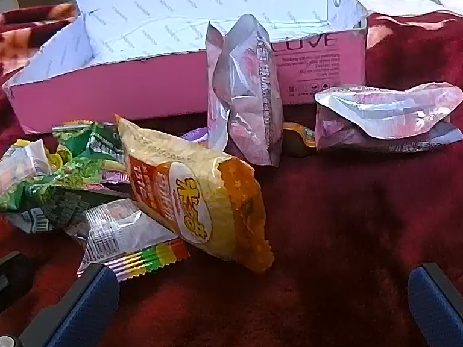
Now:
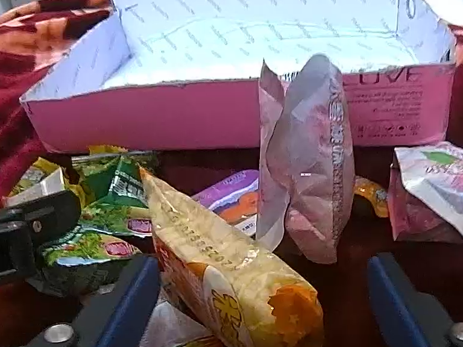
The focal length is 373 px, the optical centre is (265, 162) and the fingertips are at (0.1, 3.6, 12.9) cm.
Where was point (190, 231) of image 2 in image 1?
[157, 149]
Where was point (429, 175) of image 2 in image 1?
[335, 93]
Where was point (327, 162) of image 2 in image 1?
[257, 88]
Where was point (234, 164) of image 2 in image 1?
[189, 126]
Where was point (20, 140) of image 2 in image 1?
out of view
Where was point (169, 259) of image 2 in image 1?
[141, 174]
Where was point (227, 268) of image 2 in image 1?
[186, 161]
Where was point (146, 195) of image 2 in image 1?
[120, 138]
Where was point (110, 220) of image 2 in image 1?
[87, 172]
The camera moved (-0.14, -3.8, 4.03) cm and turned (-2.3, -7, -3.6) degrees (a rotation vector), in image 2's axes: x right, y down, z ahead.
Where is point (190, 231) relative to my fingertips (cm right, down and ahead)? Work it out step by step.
Match in image 1: (157, 149)
Lens distortion: small
Corrected for the turn = (157, 149) rotated by (2.3, 7, 3.6) degrees = (206, 129)
Shift in y = 129 - 231 = -102 px
Pixels from centre = 129 - 162 = -33 px
Depth = (focal length * move down - pixels from centre * move ahead) / shift = (373 * (-3.8) - (-33) * 4.03) / (-102) = (-1417.4 - (-132.99)) / (-102) = -1284.41 / (-102) = 12.6 cm
Right of the camera = (x - centre x) * depth / focal length = (190 - 265) * 12.6 / 373 = -2.5 cm
Down from the camera = (y - centre y) * depth / focal length = (231 - 162) * 12.6 / 373 = 2.3 cm
Offset = (right, down, depth) - fingertips = (-2.5, 2.3, 12.6) - (0.1, 3.6, 12.9) = (-2.6, -1.3, -0.3) cm
Between the fingers? maybe
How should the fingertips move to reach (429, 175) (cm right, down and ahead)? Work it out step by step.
Match in image 1: (335, 93)
Lens distortion: large, but it mostly cancels out here
Corrected for the turn = (335, 93) rotated by (2.3, 7, 3.6) degrees = (389, 81)
Shift in y = 81 - 175 = -94 px
Pixels from centre = 81 - 162 = -81 px
Depth = (focal length * move down - pixels from centre * move ahead) / shift = (373 * (-3.8) - (-81) * 4.03) / (-94) = (-1417.4 - (-326.43)) / (-94) = -1090.97 / (-94) = 11.6 cm
Right of the camera ≈ 5.5 cm
Down from the camera ≈ 0.4 cm
Offset = (right, down, depth) - fingertips = (5.5, 0.4, 11.6) - (0.1, 3.6, 12.9) = (5.4, -3.2, -1.3) cm
Between the fingers? no
